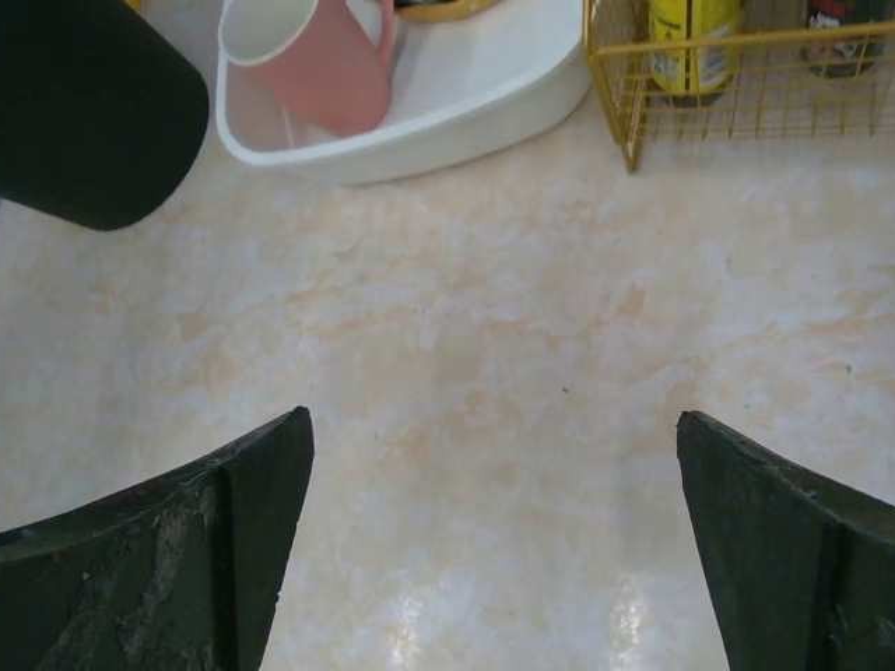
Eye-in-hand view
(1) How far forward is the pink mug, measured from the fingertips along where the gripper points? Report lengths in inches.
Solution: 11.7 inches
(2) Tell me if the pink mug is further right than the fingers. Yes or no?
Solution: no
